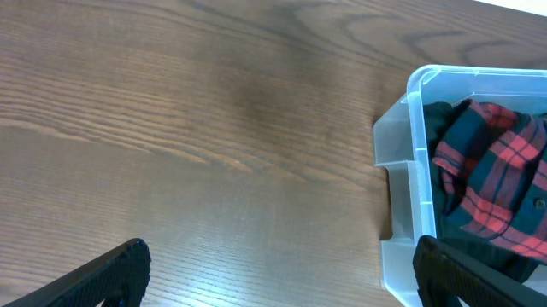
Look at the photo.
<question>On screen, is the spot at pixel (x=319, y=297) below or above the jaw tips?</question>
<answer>In the camera image, the spot at pixel (x=319, y=297) is below the jaw tips.</answer>
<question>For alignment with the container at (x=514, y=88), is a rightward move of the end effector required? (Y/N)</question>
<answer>Y.</answer>
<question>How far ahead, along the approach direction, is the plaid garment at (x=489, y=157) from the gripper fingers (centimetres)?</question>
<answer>19.4 cm ahead.</answer>
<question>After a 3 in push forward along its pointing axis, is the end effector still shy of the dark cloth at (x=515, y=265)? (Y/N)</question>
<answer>Y.</answer>
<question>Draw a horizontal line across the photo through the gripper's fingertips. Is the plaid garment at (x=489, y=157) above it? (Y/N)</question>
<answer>Y.</answer>
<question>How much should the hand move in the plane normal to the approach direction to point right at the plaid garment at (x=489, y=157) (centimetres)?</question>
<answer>Go 23.0 cm right and 6.1 cm down.</answer>
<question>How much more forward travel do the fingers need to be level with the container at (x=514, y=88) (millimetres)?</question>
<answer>About 235 mm, forward only.</answer>
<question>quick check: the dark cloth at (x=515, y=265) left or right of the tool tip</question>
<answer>I'm going with right.</answer>
